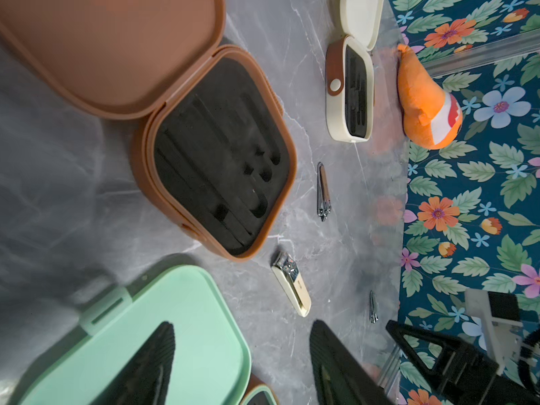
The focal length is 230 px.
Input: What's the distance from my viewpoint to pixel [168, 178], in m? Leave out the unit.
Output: 0.111
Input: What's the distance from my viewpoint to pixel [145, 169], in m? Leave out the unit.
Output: 0.100
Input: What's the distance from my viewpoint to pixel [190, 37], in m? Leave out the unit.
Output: 0.116
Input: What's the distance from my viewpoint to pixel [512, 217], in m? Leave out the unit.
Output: 0.583
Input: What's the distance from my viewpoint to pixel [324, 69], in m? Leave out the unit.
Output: 0.265
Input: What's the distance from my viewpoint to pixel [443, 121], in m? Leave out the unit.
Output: 0.504
